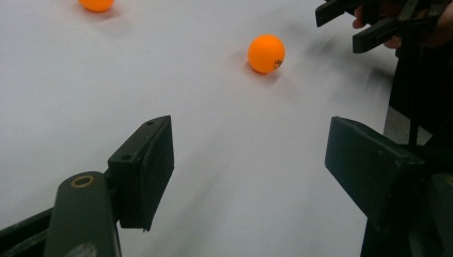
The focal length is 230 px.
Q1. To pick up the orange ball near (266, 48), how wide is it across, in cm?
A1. 3.8 cm.

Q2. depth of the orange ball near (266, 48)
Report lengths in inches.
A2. 9.4 in.

